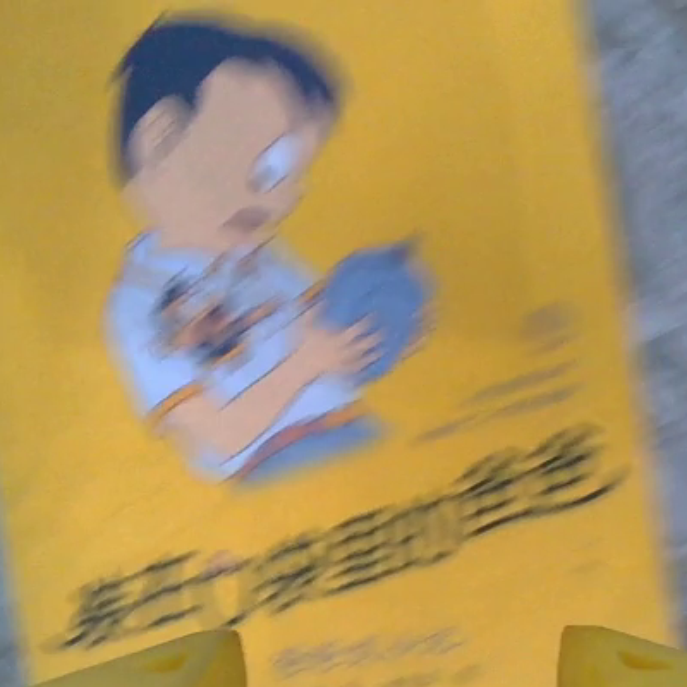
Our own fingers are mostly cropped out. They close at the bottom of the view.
- How far does the arm still need to advance before the fingertips are even with the glossy yellow paperback near (291, 287)?
1: 15.9 cm
2: 8.2 cm
3: 60.3 cm
4: 31.0 cm
- 2
- sideways offset the glossy yellow paperback near (291, 287) vs gripper
1: left 2.5 cm
2: right 2.5 cm
- 1
- In the picture from the camera on the wrist, what's the up/down difference between the glossy yellow paperback near (291, 287) and the gripper's direction line?
1: down 3.1 cm
2: up 3.1 cm
- 2
